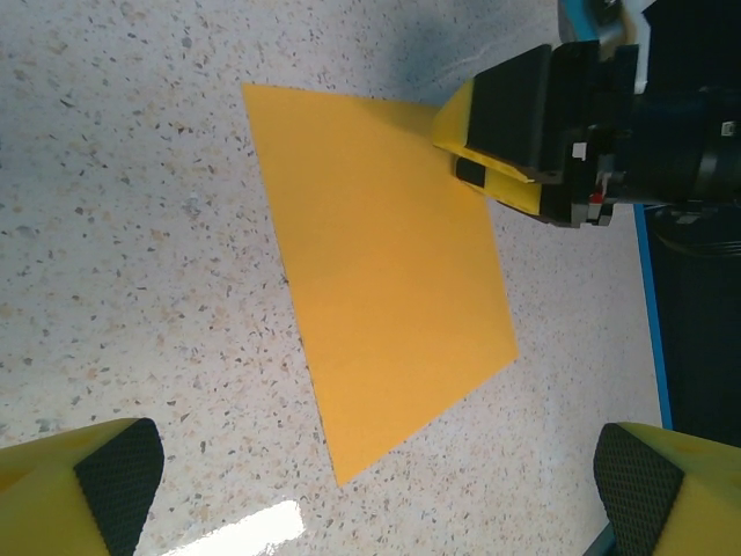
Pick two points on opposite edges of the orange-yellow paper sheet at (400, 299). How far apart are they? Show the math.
Real span ≈ 19.4 cm
Opposite edges: (351, 98), (430, 420)
Apparent span = √((430 − 351)² + (420 − 98)²) = 332 px
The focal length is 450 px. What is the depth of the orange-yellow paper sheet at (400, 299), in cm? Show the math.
Depth = focal length × real span ÷ apparent span = 450 × 19.4 ÷ 332 = 26.3 cm
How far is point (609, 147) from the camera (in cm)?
22.0
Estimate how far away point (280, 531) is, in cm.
19.3
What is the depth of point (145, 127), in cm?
17.3
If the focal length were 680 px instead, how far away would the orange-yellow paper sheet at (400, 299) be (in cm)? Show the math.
Depth = focal length × real span ÷ apparent span = 680 × 19.4 ÷ 332 = 39.7 cm
